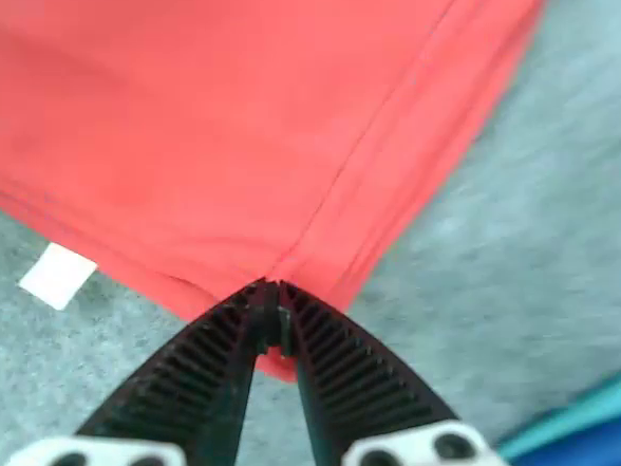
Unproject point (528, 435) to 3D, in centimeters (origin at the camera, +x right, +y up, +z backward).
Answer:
(9.0, -8.4, -20.0)

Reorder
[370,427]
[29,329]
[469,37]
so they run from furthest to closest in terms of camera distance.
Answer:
[29,329] → [469,37] → [370,427]

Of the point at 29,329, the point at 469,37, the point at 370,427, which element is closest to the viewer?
the point at 370,427

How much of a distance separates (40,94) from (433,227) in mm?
141

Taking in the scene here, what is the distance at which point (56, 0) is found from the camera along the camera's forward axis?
5.71 inches

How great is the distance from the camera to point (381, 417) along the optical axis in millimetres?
87

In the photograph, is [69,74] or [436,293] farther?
[436,293]

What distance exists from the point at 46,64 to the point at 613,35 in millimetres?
182

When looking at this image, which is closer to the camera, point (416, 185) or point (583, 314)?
point (416, 185)

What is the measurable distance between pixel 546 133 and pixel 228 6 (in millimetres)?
114

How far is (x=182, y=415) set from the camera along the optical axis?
0.087 metres

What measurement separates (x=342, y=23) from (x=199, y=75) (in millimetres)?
48

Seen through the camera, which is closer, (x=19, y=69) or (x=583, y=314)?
(x=19, y=69)

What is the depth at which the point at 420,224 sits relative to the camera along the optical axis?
0.177 meters

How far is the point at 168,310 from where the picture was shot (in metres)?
0.186

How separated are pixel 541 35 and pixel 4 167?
180 mm

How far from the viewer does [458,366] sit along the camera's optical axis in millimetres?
199

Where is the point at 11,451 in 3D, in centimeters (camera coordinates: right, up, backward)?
(-13.0, -9.5, -20.7)

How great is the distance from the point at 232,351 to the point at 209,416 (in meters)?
0.019

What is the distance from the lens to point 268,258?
16.4 centimetres

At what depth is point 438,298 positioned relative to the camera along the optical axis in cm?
18.8

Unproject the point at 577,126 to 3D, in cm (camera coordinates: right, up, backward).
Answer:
(9.2, 3.7, -16.6)

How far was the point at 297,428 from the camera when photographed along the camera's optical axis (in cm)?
20.9
